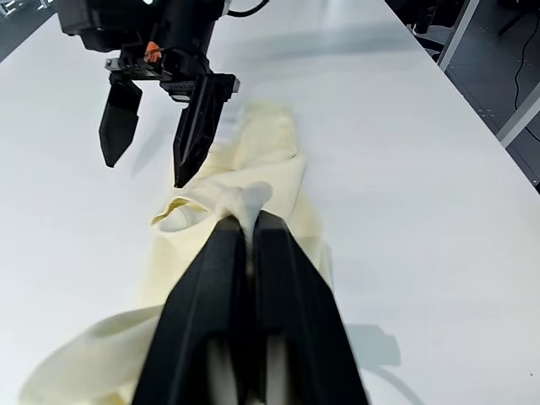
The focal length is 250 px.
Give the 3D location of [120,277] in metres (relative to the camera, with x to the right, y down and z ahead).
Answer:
(-0.123, 0.051, 0.210)

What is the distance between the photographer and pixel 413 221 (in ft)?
0.71

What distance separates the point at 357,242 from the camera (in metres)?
0.21

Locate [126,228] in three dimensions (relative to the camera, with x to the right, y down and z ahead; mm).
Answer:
(-135, 12, 240)

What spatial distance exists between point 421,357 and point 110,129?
299 millimetres

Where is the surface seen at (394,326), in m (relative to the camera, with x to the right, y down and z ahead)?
(0.083, 0.074, 0.171)

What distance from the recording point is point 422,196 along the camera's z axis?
0.759ft

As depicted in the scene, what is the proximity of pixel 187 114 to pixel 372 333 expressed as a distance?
7.84 inches

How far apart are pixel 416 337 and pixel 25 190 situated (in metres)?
0.40

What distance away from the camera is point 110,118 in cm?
22.9

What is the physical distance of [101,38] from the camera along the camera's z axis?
16.2 centimetres

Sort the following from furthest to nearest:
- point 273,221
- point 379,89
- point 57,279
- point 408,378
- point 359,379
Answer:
point 379,89 → point 57,279 → point 408,378 → point 273,221 → point 359,379

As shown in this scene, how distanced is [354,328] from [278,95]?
30.4 centimetres

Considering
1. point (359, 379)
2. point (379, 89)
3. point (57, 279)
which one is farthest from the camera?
point (379, 89)

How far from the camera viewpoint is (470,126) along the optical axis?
282mm

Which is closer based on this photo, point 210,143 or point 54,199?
point 210,143

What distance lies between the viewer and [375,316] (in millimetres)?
175

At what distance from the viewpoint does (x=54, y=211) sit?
0.26 metres

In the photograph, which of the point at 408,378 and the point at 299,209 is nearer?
the point at 408,378

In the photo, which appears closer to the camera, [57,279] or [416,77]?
[57,279]

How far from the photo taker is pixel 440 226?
21.1cm

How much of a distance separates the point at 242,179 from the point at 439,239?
16.9cm

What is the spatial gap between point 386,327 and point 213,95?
0.662 feet
